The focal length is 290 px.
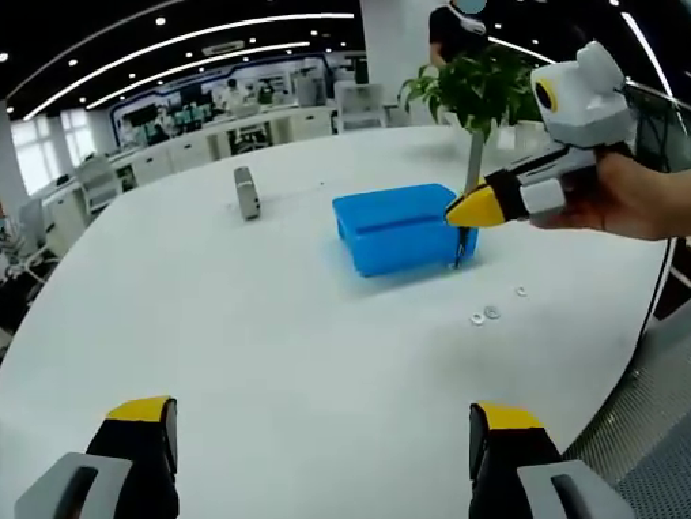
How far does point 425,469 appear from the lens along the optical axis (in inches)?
5.79

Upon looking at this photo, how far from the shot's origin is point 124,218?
59.7cm

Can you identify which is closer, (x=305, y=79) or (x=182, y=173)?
(x=182, y=173)

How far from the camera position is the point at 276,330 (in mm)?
263

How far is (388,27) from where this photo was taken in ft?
8.33

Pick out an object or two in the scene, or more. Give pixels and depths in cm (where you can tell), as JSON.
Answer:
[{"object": "green plant", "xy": [474, 89], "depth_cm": 52.3}, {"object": "tweezers", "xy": [461, 239]}]

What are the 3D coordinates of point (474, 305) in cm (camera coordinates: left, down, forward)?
(-13.1, 4.6, 26.8)

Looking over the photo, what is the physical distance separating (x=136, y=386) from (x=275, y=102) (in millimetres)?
5421

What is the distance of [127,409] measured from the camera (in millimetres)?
70

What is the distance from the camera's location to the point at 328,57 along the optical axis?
14.816 feet

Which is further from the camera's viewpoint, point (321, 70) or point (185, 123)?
point (321, 70)

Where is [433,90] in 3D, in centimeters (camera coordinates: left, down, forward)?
(-23.6, -44.0, 63.5)

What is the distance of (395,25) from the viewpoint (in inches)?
95.48

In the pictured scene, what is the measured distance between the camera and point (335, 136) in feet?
3.38

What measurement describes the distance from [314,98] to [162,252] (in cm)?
318.6

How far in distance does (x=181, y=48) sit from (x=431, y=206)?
19.434ft

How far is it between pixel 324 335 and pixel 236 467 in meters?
0.14
